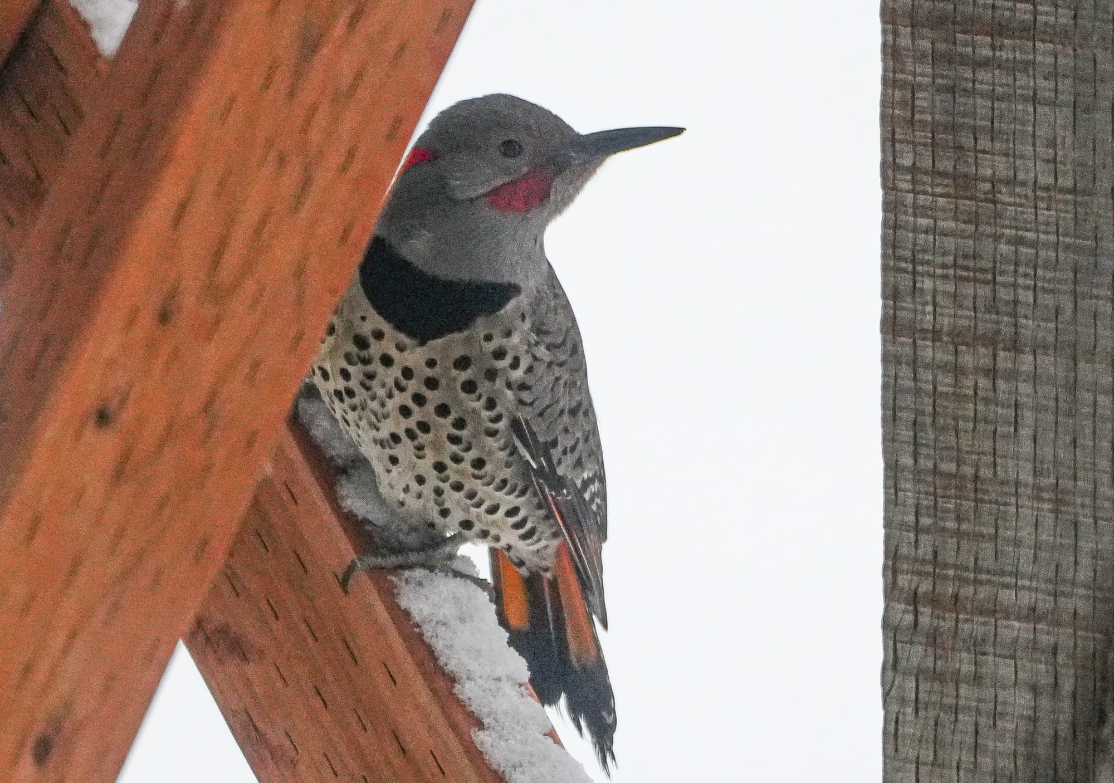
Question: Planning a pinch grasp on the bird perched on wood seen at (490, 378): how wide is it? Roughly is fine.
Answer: 9 centimetres

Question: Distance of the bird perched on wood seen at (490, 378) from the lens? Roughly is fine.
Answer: 69 centimetres

